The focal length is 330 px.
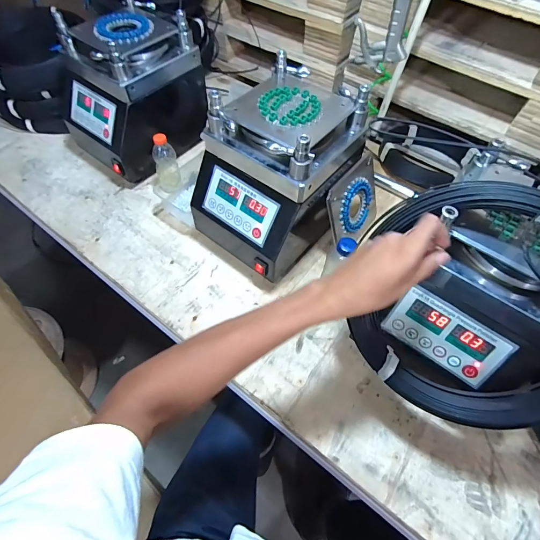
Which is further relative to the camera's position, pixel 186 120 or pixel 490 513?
pixel 186 120

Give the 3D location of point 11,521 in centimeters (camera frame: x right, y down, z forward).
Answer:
(-16.0, 15.5, 20.3)

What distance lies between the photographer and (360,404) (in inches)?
22.17

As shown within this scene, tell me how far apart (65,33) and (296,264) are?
685mm

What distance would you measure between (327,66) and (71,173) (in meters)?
0.81

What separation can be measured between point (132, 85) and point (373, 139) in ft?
2.12

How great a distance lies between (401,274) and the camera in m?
0.35

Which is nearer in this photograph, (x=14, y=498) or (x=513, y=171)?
(x=14, y=498)

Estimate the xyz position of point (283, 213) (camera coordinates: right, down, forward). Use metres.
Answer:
(0.023, -0.097, 0.565)

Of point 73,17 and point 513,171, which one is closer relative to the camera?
point 513,171

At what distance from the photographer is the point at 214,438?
637 millimetres

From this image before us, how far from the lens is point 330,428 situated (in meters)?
0.54

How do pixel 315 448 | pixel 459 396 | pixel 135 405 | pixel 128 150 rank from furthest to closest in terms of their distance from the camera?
pixel 128 150 → pixel 315 448 → pixel 459 396 → pixel 135 405

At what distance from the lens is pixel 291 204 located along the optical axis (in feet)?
1.82

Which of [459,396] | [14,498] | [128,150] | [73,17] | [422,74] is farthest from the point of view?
[422,74]

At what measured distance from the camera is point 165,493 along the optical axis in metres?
0.58

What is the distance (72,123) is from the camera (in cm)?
82.4

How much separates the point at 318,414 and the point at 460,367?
233 millimetres

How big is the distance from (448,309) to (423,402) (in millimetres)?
136

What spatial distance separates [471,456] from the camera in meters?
0.52

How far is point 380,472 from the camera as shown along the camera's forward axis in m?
0.51

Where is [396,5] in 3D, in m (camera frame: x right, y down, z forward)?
(0.194, -0.406, 0.505)

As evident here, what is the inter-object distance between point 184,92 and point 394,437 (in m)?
0.95
